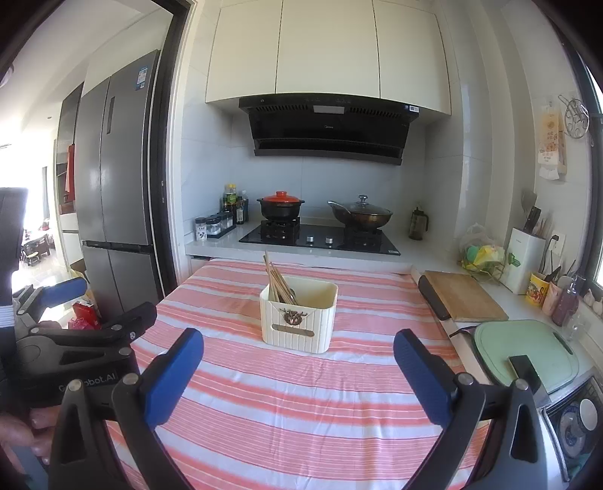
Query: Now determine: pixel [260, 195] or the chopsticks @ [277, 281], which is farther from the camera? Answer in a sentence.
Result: Of pixel [260, 195] and the chopsticks @ [277, 281], the one sitting further away is pixel [260, 195].
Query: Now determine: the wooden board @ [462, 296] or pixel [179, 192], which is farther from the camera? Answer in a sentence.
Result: Of the wooden board @ [462, 296] and pixel [179, 192], the one sitting further away is pixel [179, 192].
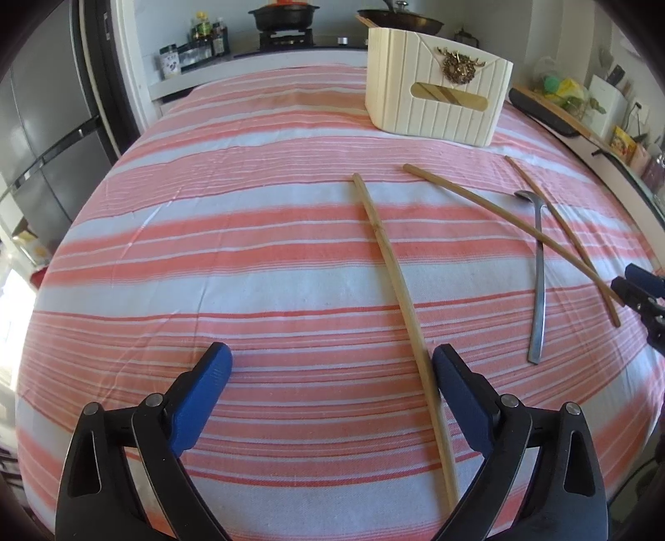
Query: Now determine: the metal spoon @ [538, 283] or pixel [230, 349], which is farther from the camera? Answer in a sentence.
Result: Of the metal spoon @ [538, 283] and pixel [230, 349], the one sitting further away is the metal spoon @ [538, 283].
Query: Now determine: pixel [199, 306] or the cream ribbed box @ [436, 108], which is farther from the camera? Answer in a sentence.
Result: Of pixel [199, 306] and the cream ribbed box @ [436, 108], the one sitting further away is the cream ribbed box @ [436, 108].
